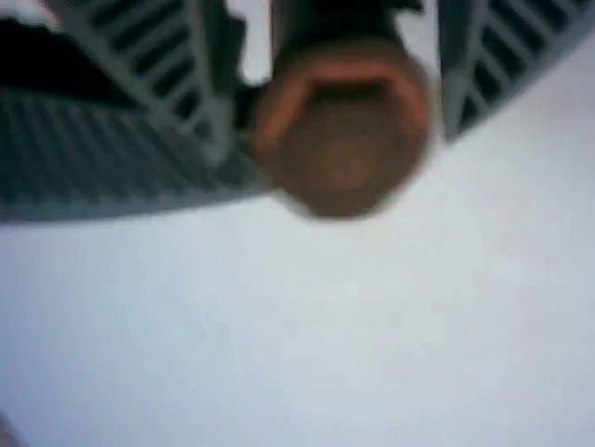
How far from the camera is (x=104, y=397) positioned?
0.558 ft

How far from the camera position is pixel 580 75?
0.342 m

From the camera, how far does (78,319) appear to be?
0.181 metres

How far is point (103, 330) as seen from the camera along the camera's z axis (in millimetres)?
181

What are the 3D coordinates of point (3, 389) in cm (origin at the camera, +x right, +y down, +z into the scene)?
(-11.4, 6.4, 16.2)

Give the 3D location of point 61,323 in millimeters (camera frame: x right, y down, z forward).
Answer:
(-99, 42, 178)

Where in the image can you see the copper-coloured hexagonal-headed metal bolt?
(342,139)

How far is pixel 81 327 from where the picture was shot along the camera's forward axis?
18.0 centimetres

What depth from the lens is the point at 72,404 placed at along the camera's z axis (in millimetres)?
167

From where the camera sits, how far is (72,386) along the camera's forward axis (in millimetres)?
169

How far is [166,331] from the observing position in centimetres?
18.7
